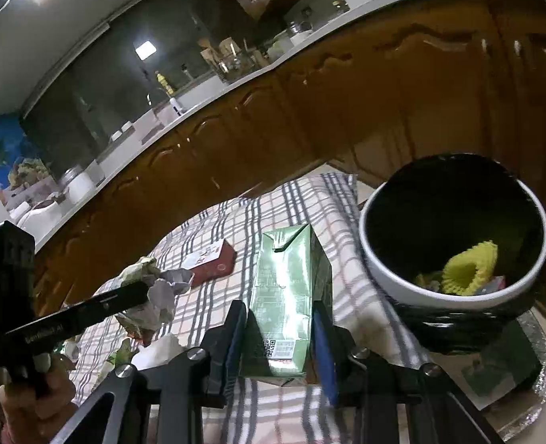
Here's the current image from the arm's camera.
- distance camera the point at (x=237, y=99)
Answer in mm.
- The camera is 1370 millimeters from the point at (x=237, y=99).
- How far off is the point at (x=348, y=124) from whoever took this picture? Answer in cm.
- Approximately 97.9 centimeters.
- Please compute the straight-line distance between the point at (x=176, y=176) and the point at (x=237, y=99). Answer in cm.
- approx 61.7 centimeters
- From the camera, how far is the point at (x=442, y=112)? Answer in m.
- 0.448 meters or so.
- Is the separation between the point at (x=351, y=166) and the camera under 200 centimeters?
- Yep
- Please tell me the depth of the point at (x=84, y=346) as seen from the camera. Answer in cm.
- Maybe 40.8 centimeters.
